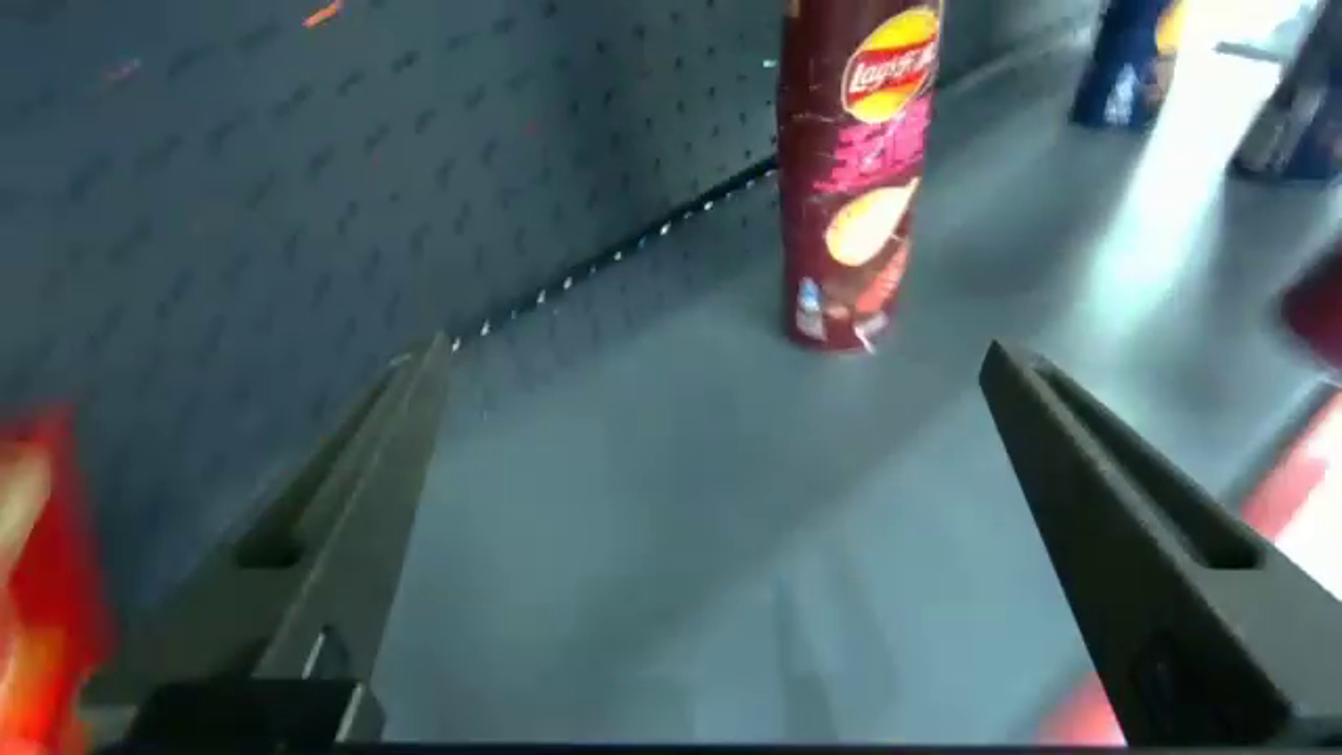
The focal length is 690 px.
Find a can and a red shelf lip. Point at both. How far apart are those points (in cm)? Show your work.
Can: pixel (860, 42), depth ≈ 28.1 cm
Red shelf lip: pixel (1273, 493), depth ≈ 31.4 cm
Difference in the image plane ≈ 27.9 cm
Depth difference = 31.4 - 28.1 = 3.3 cm
Straight-line distance = √(difference in the image plane² + depth difference²) = √(27.9² + 3.3²) = 28.1 cm
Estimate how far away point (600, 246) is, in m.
0.46
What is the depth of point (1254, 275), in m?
0.42
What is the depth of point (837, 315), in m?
0.38
